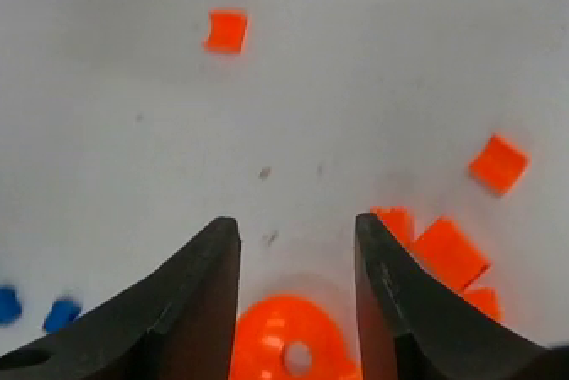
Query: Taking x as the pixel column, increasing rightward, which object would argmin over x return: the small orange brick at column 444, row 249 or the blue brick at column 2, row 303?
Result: the blue brick
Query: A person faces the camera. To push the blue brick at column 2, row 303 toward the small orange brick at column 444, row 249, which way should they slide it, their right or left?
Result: left
